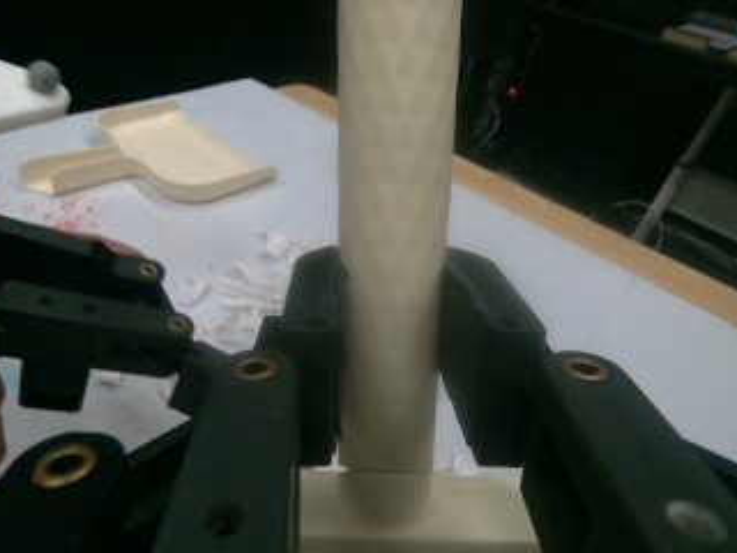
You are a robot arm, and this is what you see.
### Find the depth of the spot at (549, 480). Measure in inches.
around 2.9 inches

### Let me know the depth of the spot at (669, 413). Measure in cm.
around 32.6 centimeters

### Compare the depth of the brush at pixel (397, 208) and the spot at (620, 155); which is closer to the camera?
the brush at pixel (397, 208)

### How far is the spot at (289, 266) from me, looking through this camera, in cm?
around 37.4 centimeters

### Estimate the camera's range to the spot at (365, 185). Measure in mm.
around 89 millimeters

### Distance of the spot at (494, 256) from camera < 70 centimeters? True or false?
true

